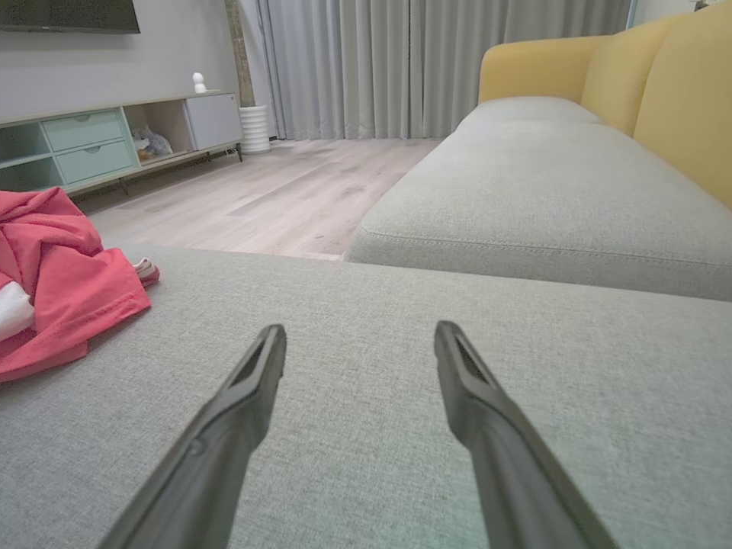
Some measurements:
If I'm looking through this camera, how far away is pixel 510,367, in millimetres? Roughly is fine.
207
Check whether pixel 329,338 lies at a greater depth than pixel 517,65. Write 1 for yes and 0 for no.
0
How far into the scene is pixel 577,52, counting from the camera, in millimetres? Roughly is fine.
2220
